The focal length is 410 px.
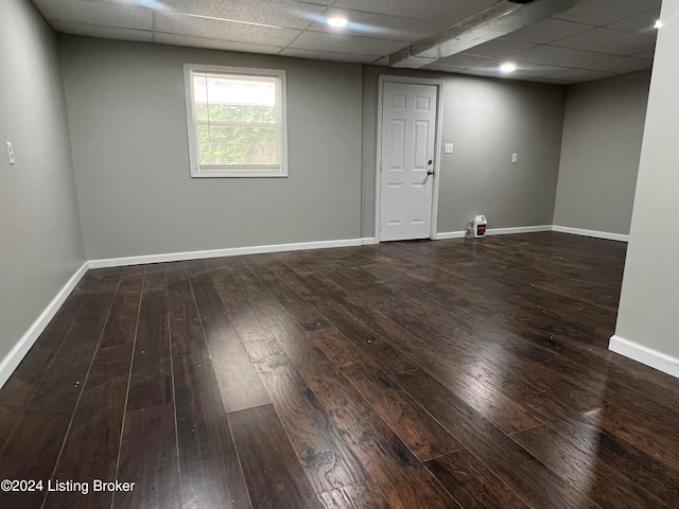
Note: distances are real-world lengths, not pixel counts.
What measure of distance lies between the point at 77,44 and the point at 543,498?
15.9 ft

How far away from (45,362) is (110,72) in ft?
9.79

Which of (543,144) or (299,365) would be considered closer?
(299,365)

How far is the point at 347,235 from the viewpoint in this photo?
5.27 meters

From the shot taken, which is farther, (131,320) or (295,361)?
(131,320)

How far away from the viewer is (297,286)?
3.55 m

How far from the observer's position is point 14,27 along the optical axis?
262 cm

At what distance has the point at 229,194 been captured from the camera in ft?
15.1

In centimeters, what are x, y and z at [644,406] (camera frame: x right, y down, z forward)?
(135, 68, 180)

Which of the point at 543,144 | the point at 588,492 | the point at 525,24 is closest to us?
the point at 588,492

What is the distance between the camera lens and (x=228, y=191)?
458cm

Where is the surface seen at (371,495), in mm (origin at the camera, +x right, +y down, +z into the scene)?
(104, 779, 1311)

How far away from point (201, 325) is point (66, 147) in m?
2.40

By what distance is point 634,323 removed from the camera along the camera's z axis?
2252mm

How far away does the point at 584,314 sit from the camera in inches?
116

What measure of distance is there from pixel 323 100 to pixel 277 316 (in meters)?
2.99

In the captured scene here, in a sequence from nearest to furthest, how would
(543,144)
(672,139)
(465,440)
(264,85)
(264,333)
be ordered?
(465,440), (672,139), (264,333), (264,85), (543,144)

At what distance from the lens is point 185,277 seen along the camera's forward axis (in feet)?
12.6

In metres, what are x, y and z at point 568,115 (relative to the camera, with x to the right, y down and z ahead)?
(3.58, -2.19, 6.37)

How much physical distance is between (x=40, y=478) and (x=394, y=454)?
122 centimetres

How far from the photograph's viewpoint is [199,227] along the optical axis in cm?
453

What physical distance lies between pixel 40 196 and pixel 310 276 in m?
2.18

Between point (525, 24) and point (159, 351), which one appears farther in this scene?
point (525, 24)
